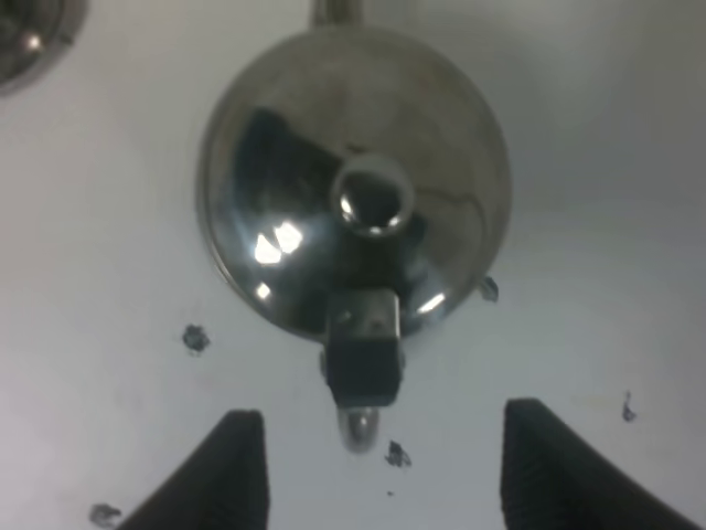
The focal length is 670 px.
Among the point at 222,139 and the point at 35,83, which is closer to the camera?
the point at 222,139

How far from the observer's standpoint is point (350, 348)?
0.492 feet

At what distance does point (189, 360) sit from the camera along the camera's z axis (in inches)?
9.53

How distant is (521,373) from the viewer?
0.256m

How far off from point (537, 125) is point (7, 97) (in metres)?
0.186

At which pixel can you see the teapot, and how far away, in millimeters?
(354, 178), 144 millimeters

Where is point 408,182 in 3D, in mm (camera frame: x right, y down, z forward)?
(12, -18, 148)

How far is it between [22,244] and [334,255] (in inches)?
5.41

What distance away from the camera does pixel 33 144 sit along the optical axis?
0.231 meters

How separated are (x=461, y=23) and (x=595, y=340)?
12.8 cm

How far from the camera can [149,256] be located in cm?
23.8

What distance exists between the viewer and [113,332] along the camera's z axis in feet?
0.783

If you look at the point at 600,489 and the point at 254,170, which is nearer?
the point at 600,489

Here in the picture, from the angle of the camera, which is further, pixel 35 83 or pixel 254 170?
pixel 35 83

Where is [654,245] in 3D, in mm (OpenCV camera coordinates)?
(114, -8, 259)

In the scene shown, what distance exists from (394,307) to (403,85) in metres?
0.050

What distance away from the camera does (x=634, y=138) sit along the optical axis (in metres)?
0.255

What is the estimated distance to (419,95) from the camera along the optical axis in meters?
0.151
